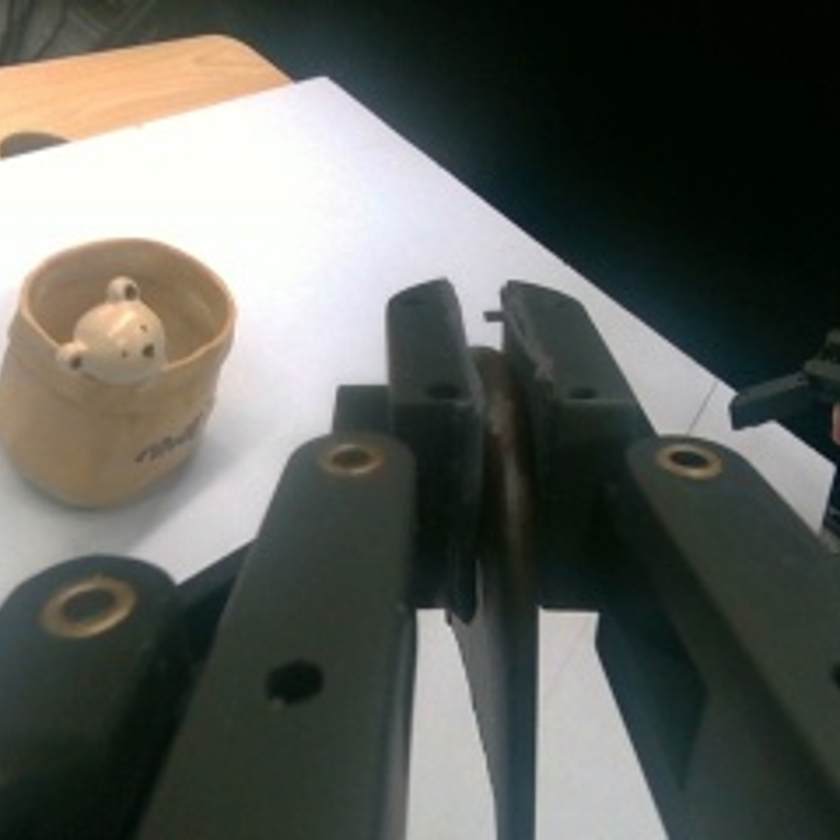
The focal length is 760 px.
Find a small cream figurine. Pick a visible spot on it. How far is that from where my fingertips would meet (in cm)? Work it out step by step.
Where the fingertips would meet: at (460, 387), depth ~ 10.8 cm
Small cream figurine: at (113, 348), depth ~ 23.7 cm
Forward = object depth - fingertip depth = 23.7 - 10.8 = 12.9 cm
Right of the fingertips ~ -10.2 cm
Down from the fingertips ~ -1.8 cm
Total distance = sqrt(forward**2 + right**2 + down**2) = sqrt(12.9**2 + (-10.2)**2 + (-1.8)**2) = 16.5 cm
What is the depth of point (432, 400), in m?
0.089
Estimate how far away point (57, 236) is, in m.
0.387
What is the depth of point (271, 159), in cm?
50.9
